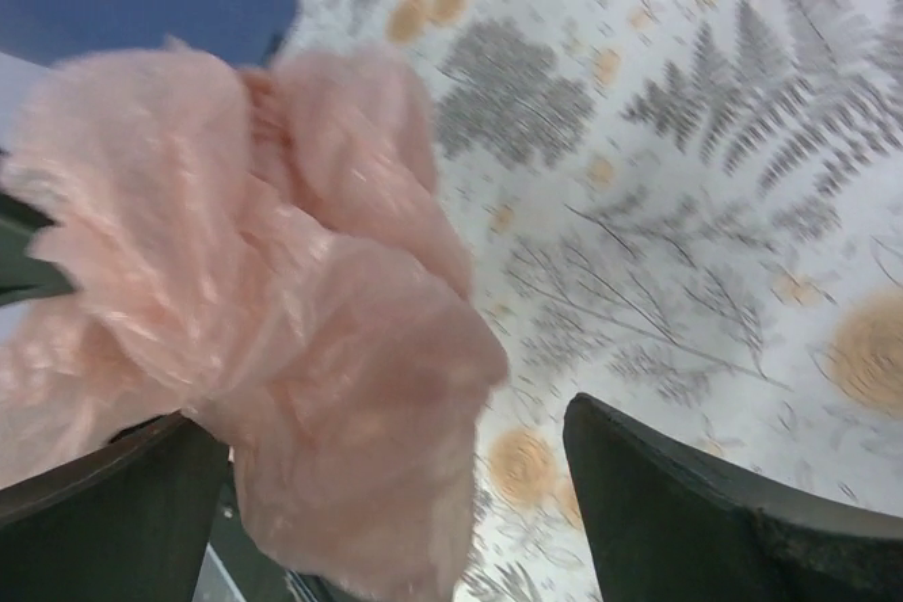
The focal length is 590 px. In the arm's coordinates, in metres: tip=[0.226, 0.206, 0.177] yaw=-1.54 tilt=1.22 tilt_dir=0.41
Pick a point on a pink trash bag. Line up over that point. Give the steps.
Pink trash bag: pixel (251, 240)
Spot straight below the gripper: (395, 404)
Offset right in the image ≈ 0.012 m (measured in the arm's xy plane; from this camera angle, the point appears left of the landing spot)
Offset up in the image ≈ 0.029 m
Image right, in the arm's axes = (cos(yaw), sin(yaw)) = (cos(-1.54), sin(-1.54)) = (0.031, -1.000)
Image up, in the arm's axes = (-sin(yaw), cos(yaw)) = (1.000, 0.031)
Move = offset right × image right + offset up × image up = 0.012 × (0.031, -1.000) + 0.029 × (1.000, 0.031) = (0.029, -0.011) m
New position = tip + move = (0.226, 0.206) + (0.029, -0.011) = (0.255, 0.195) m
Distance to move = √(0.029² + (-0.011)²) = 0.031 m
Lined up before the move (within 0.02 m)? 0.031 ≥ 0.02, so no
